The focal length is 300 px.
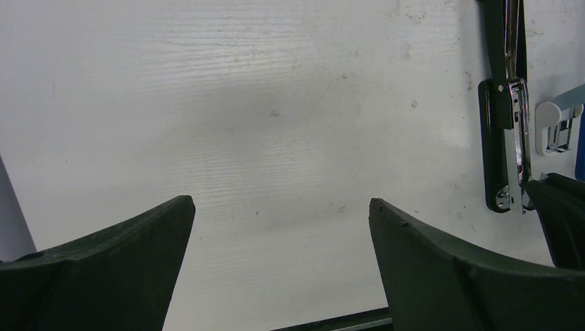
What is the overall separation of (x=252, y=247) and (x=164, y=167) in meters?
0.117

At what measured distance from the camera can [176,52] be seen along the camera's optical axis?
9.58 inches

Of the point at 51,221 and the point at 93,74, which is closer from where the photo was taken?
the point at 93,74

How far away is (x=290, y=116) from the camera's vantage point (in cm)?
27.4

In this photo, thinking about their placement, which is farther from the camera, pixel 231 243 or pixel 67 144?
pixel 231 243

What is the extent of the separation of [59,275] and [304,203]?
0.808 feet

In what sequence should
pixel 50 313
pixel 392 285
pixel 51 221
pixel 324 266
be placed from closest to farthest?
pixel 50 313 → pixel 392 285 → pixel 51 221 → pixel 324 266

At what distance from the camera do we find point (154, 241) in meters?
0.108

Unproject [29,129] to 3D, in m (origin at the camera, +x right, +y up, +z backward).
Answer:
(-0.214, 0.033, -0.241)

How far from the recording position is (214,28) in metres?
0.243

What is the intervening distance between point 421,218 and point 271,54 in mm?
235

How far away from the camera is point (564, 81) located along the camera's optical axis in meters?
0.312

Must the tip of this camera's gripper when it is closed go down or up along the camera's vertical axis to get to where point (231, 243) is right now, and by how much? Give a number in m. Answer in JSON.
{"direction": "down", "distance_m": 0.057}

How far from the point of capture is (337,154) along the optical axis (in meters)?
0.293

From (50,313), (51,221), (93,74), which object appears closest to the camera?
(50,313)

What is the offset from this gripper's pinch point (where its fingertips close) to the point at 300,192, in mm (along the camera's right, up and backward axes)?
(15, -6, -148)

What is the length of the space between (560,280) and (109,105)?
0.286 metres

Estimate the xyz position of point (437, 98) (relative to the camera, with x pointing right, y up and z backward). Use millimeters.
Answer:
(146, 70, -294)

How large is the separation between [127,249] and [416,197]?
0.974 feet

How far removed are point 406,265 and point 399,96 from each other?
0.222 m

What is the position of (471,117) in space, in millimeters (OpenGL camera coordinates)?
(187, 54, -306)

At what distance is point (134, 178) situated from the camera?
266 mm

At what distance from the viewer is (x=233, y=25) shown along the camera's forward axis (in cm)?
24.5

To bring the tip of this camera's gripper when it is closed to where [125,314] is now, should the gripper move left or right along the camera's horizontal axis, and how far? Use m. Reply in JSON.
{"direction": "left", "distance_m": 0.045}

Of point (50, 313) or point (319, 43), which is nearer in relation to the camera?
point (50, 313)

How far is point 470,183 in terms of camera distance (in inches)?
12.95

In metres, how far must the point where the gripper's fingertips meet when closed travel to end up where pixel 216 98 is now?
0.147
